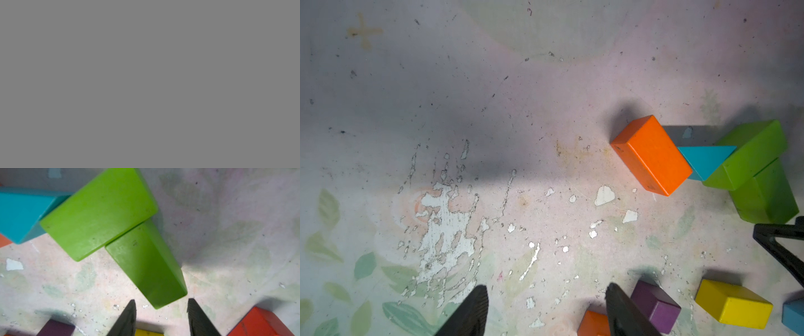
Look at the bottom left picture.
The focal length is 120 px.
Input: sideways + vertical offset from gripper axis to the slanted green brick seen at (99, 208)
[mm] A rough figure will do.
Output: 32 mm left and 72 mm up
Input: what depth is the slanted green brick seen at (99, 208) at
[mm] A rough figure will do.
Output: About 63 mm
